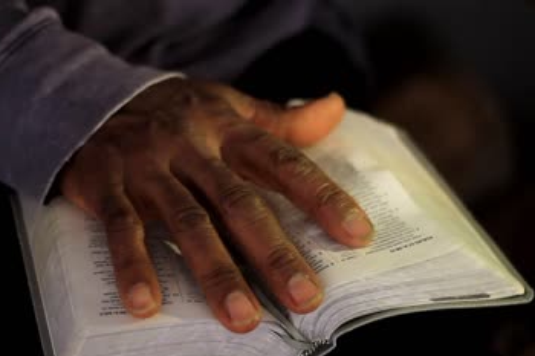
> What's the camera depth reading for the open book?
roughly 74.8 cm
